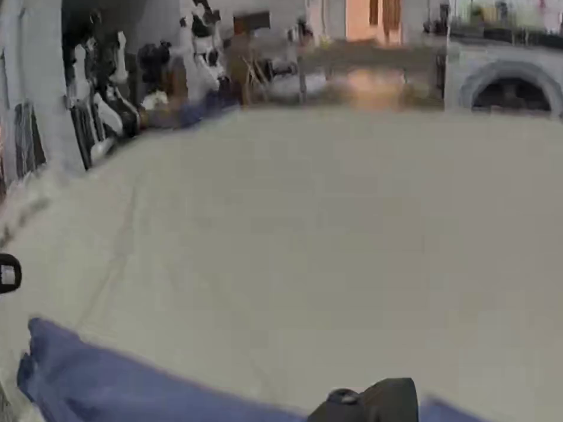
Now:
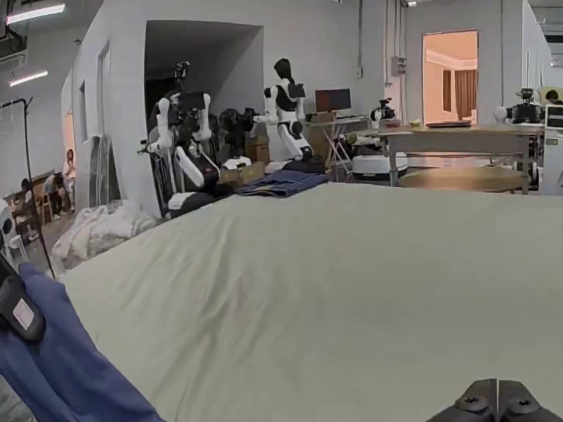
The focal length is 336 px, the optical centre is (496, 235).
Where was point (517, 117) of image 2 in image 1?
[434, 32]
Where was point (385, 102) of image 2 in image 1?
[303, 22]
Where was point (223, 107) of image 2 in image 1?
[139, 44]
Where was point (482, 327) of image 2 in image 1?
[328, 227]
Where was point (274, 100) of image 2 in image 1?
[190, 29]
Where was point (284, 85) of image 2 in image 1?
[199, 12]
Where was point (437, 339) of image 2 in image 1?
[289, 239]
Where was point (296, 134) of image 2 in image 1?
[213, 63]
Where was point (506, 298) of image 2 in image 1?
[357, 202]
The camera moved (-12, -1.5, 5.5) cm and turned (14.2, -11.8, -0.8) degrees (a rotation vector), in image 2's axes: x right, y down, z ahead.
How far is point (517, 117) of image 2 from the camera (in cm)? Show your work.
Match in image 1: (434, 32)
Lens distortion: too large to triangulate
Depth ≈ 268.3 cm
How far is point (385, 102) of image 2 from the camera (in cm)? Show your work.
Match in image 1: (303, 22)
Lens distortion: too large to triangulate
Depth ≈ 367.3 cm
